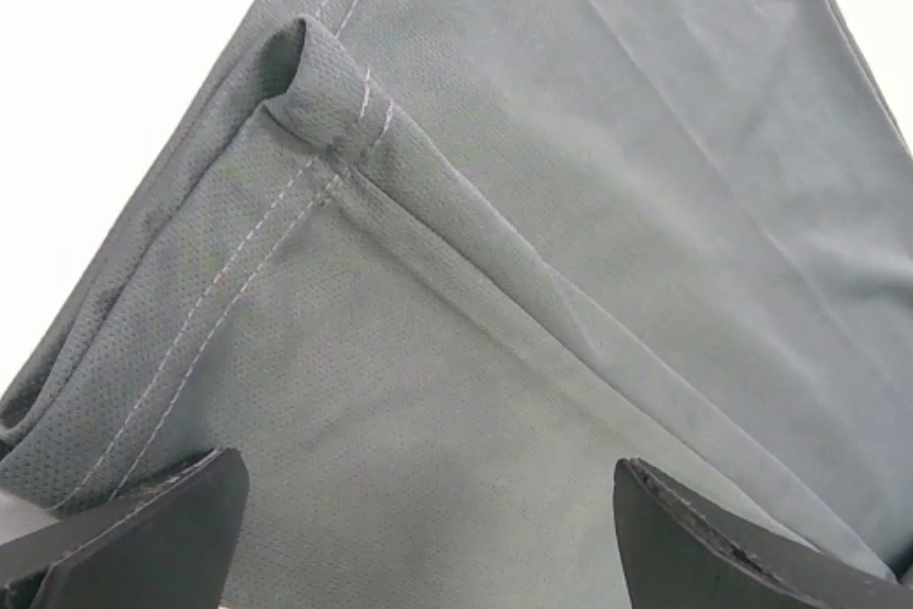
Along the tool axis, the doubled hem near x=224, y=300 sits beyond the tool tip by 2.9 centimetres.
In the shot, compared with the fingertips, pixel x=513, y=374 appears higher.
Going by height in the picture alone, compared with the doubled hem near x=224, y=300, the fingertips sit lower.
